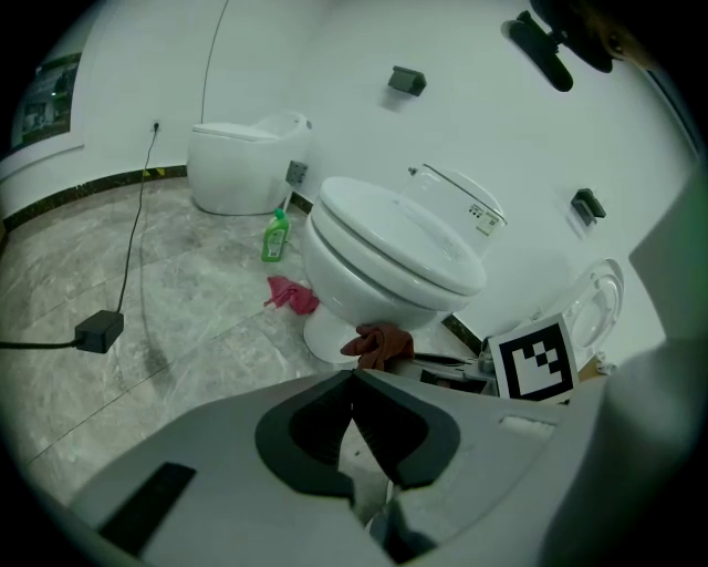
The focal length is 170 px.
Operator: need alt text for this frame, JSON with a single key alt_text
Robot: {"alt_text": "Fisheye view over a gripper in a white-walled room with toilets, cloths and a green bottle on a grey tiled floor"}
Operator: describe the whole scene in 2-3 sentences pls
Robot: A wide-angle view over a gripper shows a room with white walls, a grey marble-look tiled floor and white toilets. A green bottle, a pink cloth and a darker reddish-brown cloth are near the closest toilet, along with a black-and-white fiducial marker. A black cable with a box on it runs across the left side to a wall outlet.
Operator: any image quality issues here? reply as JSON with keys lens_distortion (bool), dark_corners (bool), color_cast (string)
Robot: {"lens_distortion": true, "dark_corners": true, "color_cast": "slight green"}
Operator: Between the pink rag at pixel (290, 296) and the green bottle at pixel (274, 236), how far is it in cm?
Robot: 24.8cm
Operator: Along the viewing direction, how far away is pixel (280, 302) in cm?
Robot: 56.6cm
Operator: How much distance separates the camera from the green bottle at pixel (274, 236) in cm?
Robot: 61.7cm
